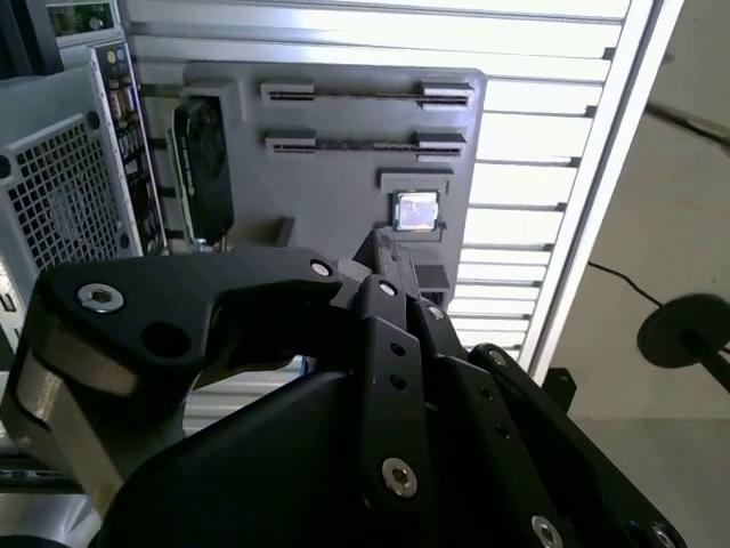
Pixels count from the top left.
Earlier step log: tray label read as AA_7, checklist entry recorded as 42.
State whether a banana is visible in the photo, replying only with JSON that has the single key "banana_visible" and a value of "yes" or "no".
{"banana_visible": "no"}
Which one is closer to the lens, the spot at [176, 80] or the spot at [599, 417], in this image? Answer in JSON.
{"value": "spot at [176, 80]"}
For this image, is the camera closer to the thin dark stick at pixel [363, 144] or not, when compared with the spot at [680, 121]? Answer in JSON.
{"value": true}
Give an estimate of the distance between the thin dark stick at pixel [363, 144] and the spot at [396, 399]. [cm] Round it. Answer in JSON.
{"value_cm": 29}
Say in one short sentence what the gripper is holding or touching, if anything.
The gripper does not appear to be holding anything.
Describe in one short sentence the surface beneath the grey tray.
It is a silvery metal surface with long parallel grooves.
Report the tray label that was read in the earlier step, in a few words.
AA_7
